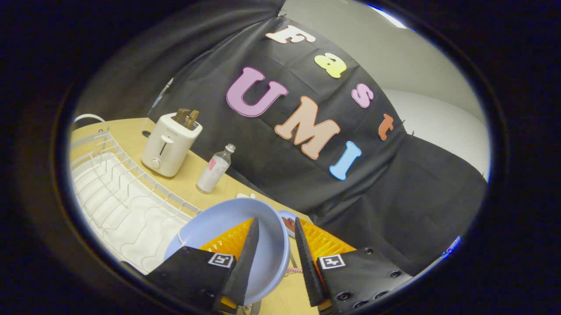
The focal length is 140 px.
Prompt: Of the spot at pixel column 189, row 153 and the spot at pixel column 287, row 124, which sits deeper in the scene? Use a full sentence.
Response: Looking at the spot at pixel column 189, row 153 and the spot at pixel column 287, row 124, the one further back is the spot at pixel column 287, row 124.

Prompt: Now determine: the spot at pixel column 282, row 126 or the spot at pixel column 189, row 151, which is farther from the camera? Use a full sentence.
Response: Of the spot at pixel column 282, row 126 and the spot at pixel column 189, row 151, the more remote from the camera is the spot at pixel column 282, row 126.

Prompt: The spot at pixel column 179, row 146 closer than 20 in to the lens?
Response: Yes

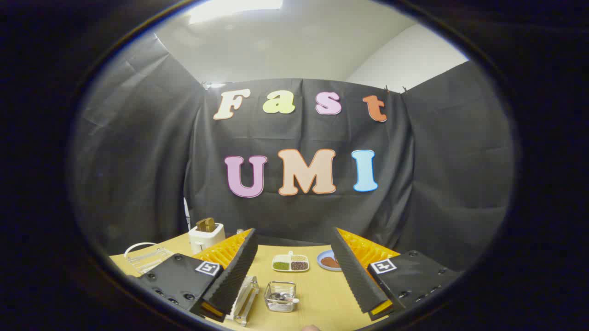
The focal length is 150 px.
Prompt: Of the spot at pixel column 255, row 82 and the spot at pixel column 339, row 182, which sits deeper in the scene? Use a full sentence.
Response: Looking at the spot at pixel column 255, row 82 and the spot at pixel column 339, row 182, the one further back is the spot at pixel column 255, row 82.

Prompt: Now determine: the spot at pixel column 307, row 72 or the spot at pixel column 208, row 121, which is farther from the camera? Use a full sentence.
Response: Of the spot at pixel column 307, row 72 and the spot at pixel column 208, row 121, the more remote from the camera is the spot at pixel column 307, row 72.

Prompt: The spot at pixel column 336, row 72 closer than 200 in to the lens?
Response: Yes

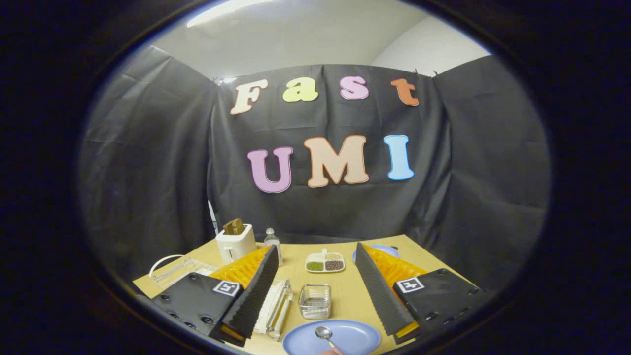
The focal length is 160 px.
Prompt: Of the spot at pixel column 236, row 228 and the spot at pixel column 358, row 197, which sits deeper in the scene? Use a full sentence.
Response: Looking at the spot at pixel column 236, row 228 and the spot at pixel column 358, row 197, the one further back is the spot at pixel column 358, row 197.

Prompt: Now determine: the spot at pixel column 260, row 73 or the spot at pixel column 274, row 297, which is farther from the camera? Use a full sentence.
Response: Of the spot at pixel column 260, row 73 and the spot at pixel column 274, row 297, the more remote from the camera is the spot at pixel column 260, row 73.

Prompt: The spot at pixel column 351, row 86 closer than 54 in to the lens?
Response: Yes

